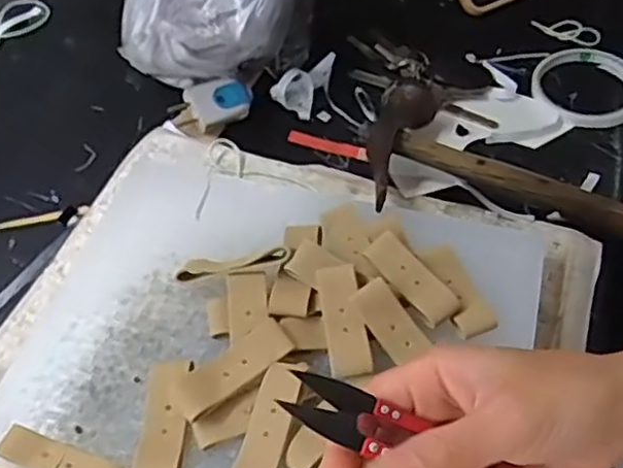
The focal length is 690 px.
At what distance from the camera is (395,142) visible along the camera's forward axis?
1.488 ft

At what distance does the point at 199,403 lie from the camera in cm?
33.4

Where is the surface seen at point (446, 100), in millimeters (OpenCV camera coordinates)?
(106, -105, 533)

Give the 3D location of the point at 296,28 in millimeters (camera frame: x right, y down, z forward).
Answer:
(-10, -162, 555)

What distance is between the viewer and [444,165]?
1.483 feet

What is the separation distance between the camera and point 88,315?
386 millimetres

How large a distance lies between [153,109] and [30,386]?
0.821 feet

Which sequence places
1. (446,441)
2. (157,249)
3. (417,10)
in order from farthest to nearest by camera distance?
(417,10)
(157,249)
(446,441)

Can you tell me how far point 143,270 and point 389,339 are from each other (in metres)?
0.15

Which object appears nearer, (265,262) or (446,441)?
(446,441)

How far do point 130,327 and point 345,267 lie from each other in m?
0.12

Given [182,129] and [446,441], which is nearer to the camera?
[446,441]

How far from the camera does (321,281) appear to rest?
0.36 m

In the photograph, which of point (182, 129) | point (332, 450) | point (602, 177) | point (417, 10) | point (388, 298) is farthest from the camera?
point (417, 10)

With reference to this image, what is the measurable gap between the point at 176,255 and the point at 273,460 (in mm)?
140

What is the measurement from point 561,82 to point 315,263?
30.5 centimetres

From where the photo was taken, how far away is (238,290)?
374 millimetres

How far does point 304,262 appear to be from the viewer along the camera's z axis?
0.37 meters

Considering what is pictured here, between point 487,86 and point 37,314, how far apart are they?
14.15 inches

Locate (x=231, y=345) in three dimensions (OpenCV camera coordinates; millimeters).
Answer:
(-39, 56, 354)

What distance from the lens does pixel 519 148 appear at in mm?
497

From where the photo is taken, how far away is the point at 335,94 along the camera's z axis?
54.5 centimetres
